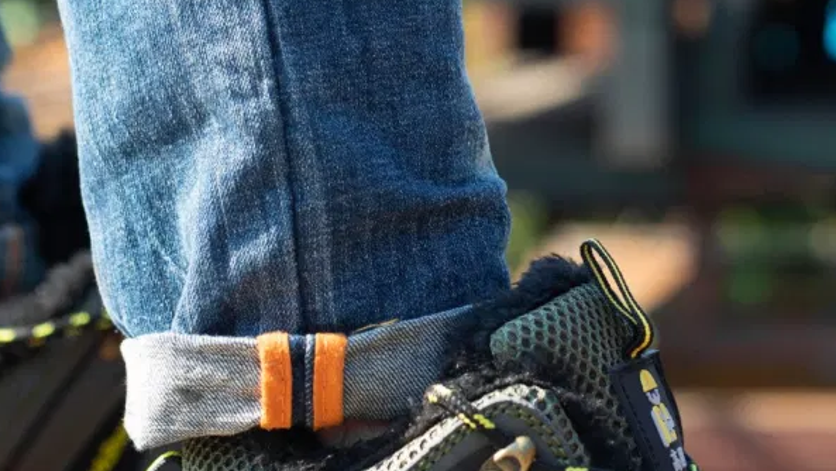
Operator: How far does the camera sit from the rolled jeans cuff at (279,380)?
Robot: 0.841 metres.
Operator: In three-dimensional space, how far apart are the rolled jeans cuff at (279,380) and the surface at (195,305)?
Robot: It's about 0.030 metres.
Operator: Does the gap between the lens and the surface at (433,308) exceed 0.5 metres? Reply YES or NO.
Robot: YES
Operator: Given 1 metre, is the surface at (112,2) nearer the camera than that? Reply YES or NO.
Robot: YES
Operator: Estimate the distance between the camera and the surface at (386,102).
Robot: Somewhere near 0.847 metres.
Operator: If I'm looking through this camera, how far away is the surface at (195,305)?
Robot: Approximately 0.842 metres.
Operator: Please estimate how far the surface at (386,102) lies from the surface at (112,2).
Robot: Roughly 0.080 metres in a straight line.
